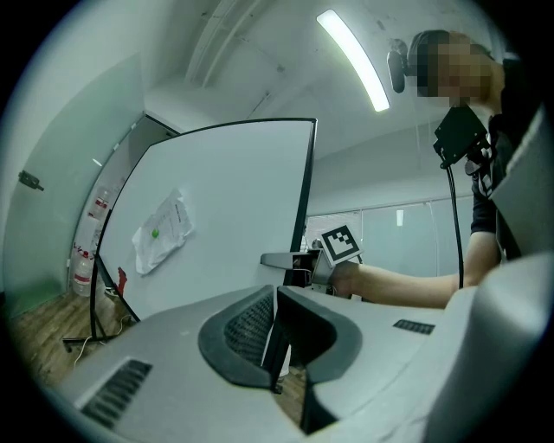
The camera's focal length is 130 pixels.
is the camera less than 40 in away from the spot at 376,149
No
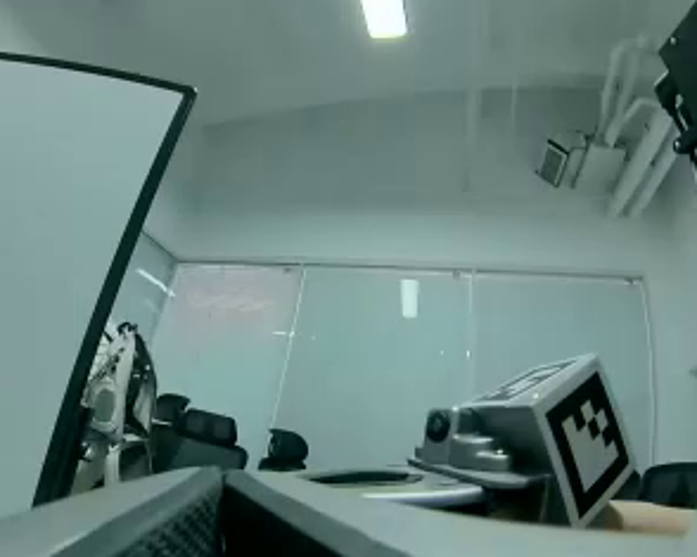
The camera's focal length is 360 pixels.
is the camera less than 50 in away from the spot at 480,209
No
